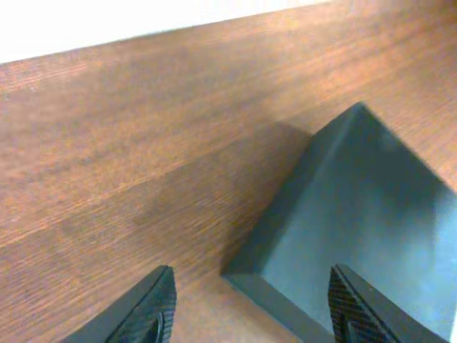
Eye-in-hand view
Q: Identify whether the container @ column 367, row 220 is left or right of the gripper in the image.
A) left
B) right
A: B
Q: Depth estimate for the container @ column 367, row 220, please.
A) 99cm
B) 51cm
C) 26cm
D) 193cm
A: C
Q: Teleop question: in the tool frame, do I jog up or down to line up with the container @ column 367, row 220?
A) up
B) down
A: B
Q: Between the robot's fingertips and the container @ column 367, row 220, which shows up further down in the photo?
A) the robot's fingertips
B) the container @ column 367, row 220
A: A
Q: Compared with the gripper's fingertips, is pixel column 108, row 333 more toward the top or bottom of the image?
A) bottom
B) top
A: A
